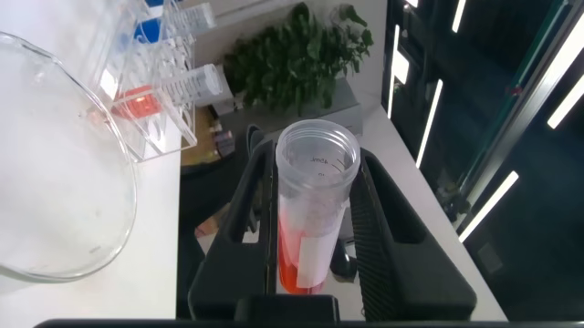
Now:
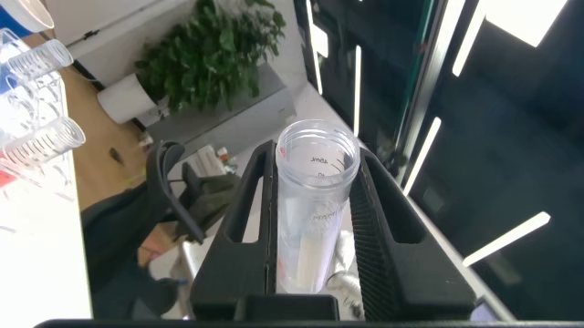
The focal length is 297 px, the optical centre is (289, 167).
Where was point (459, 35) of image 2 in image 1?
[565, 86]
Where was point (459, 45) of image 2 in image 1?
[563, 95]
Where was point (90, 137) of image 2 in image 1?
hidden
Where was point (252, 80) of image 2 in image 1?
[327, 92]
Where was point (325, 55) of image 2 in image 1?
[403, 81]
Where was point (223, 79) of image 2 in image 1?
[300, 85]
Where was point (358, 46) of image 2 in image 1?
[440, 80]
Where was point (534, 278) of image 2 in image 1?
out of view
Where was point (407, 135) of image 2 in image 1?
[475, 181]
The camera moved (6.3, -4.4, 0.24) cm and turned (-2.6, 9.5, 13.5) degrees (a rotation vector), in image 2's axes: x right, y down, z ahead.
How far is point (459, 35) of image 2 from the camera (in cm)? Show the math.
In image 1: (565, 86)
Lens distortion: small
Without the rotation = (565, 86) rotated by (2.6, -9.5, -13.5) degrees = (465, 31)
Shift in x = 465 - 459 = 6 px, too small to triangulate
Depth by eye ≈ 291.9 cm
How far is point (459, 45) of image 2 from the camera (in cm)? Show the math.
In image 1: (563, 95)
Lens distortion: small
Without the rotation = (563, 95) rotated by (2.6, -9.5, -13.5) degrees = (465, 40)
Shift in x = 465 - 459 = 6 px, too small to triangulate
Depth by eye ≈ 299.6 cm
